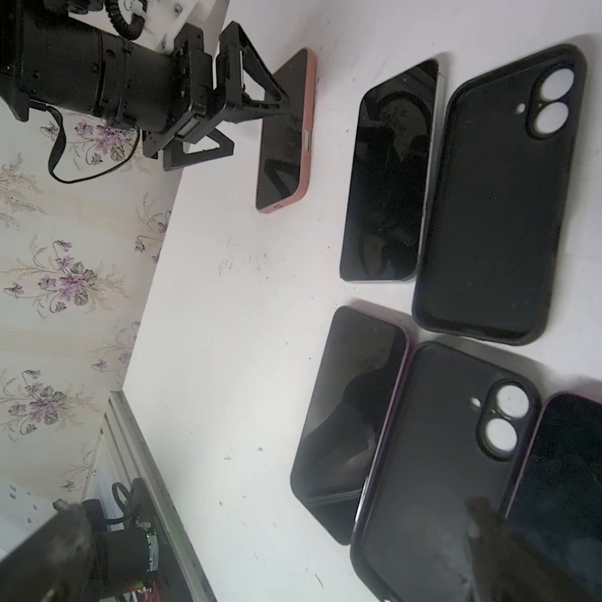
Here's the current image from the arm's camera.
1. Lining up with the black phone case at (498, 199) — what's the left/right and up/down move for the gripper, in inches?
5.2 inches to the right and 1.5 inches up, roughly.
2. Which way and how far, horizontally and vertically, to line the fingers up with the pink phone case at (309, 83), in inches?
Move 1.4 inches to the right and 3.9 inches up to align with the pink phone case at (309, 83).
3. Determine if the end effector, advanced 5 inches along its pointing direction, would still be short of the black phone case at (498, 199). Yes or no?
yes
